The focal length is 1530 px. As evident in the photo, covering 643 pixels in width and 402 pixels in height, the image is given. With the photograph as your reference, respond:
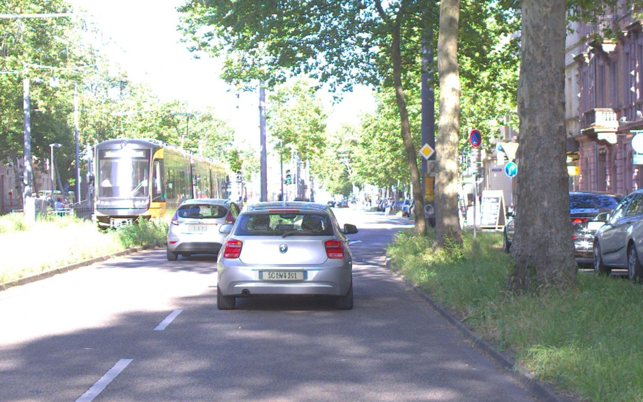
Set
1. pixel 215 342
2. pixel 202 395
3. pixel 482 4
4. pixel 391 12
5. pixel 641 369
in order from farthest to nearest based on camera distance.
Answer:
pixel 391 12 > pixel 482 4 > pixel 215 342 > pixel 202 395 > pixel 641 369

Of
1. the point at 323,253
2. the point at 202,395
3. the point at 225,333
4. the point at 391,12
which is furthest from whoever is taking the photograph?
the point at 391,12

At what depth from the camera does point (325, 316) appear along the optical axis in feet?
63.7

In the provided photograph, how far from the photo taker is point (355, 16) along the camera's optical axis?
1660 inches

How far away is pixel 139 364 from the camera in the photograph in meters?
14.0

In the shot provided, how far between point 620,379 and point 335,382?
275 centimetres

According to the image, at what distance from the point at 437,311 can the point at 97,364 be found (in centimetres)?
738

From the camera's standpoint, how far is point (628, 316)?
14613mm

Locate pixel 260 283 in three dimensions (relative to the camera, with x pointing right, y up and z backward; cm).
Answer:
(-75, -100, -1874)

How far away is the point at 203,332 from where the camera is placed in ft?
56.4

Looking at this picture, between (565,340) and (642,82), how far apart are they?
174 feet

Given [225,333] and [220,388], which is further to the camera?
[225,333]

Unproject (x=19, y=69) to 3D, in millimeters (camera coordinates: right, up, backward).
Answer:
(-12184, 5257, -61790)

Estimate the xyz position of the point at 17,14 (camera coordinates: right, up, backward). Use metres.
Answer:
(-12.17, 7.39, -61.35)

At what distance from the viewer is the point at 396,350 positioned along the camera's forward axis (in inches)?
603

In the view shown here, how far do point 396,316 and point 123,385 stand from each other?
749 cm

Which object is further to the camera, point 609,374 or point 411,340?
point 411,340

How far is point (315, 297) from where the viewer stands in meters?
18.8

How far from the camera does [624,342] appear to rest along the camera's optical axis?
1288 centimetres

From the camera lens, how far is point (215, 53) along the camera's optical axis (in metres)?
63.5

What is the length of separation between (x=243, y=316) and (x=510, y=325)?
4.92 meters

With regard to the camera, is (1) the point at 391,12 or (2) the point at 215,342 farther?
(1) the point at 391,12

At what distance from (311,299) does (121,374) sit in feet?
19.3
